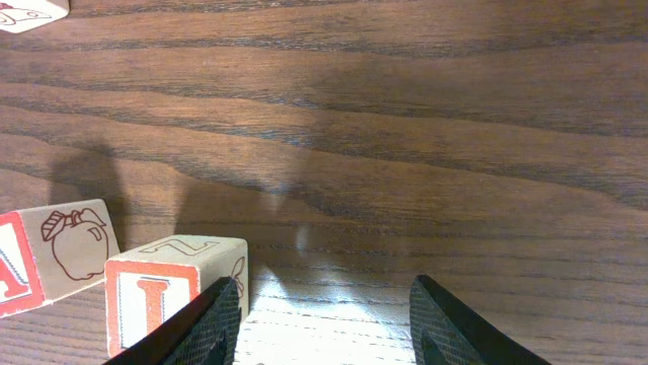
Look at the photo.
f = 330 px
teleop check: sideways distance from claw to the block near (57, 237)? Answer in a sentence.
It's 8.4 centimetres left.

Check the wrist cam and decide if the hand goes up or down to aim at the block near (57, 237). Answer in a sentence.
The gripper should go up.

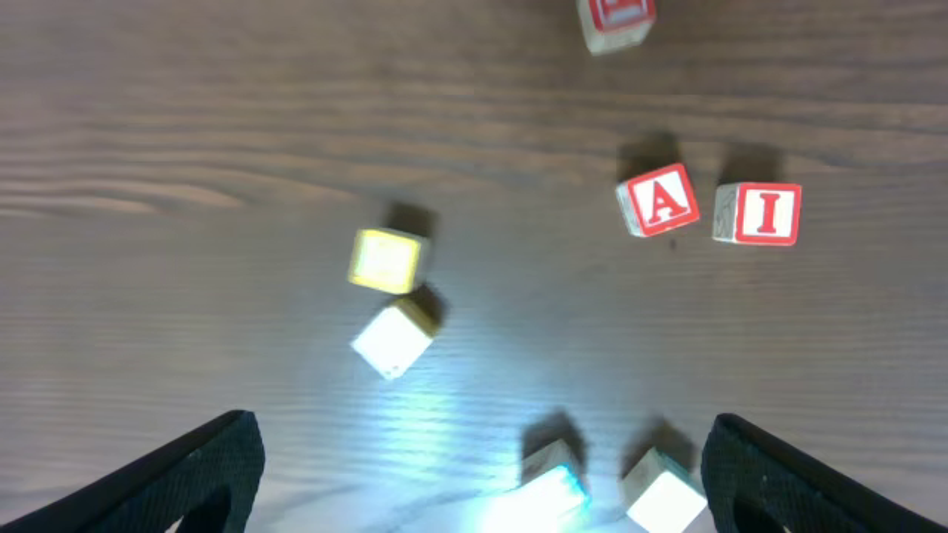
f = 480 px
teleop check: sideways distance from claw to the plain pale block near (667, 502)? Answer in a sentence.
It's 10.2 centimetres right.

Check the wrist cam and decide if the hand goes up or down to aim at the plain pale block near (667, 502). Answer in a sentence.
The gripper should go down.

